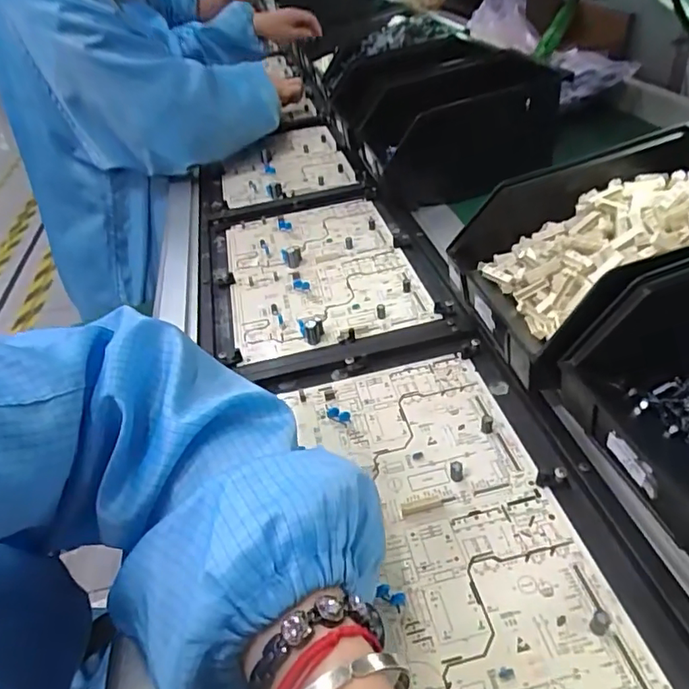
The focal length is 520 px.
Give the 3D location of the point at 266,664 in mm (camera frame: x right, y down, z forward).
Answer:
(-29, 121, 198)

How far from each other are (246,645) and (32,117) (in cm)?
83.4

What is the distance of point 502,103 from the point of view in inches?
23.93

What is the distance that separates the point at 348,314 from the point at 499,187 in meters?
0.19

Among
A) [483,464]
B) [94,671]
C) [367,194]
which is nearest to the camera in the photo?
[483,464]

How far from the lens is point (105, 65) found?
2.281ft

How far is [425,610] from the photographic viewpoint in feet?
0.98

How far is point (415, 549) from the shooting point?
1.074ft

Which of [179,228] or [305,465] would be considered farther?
[179,228]

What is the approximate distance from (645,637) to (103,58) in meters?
0.83

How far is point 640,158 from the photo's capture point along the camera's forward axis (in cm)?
44.2

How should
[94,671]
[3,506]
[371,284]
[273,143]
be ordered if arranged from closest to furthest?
1. [3,506]
2. [94,671]
3. [371,284]
4. [273,143]

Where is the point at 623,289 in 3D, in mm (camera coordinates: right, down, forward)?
(167, -33, 314)

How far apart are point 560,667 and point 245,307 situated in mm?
415

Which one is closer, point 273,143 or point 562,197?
point 562,197

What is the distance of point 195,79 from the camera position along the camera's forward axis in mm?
727

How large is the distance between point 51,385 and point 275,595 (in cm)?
13.8

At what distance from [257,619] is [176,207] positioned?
74.2 centimetres

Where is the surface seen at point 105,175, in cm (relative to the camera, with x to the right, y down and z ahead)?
(-36.6, -25.9, 79.9)

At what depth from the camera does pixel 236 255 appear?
649 millimetres

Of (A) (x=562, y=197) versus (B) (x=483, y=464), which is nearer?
(B) (x=483, y=464)

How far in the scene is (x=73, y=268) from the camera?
0.88m

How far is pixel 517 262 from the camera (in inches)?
17.32
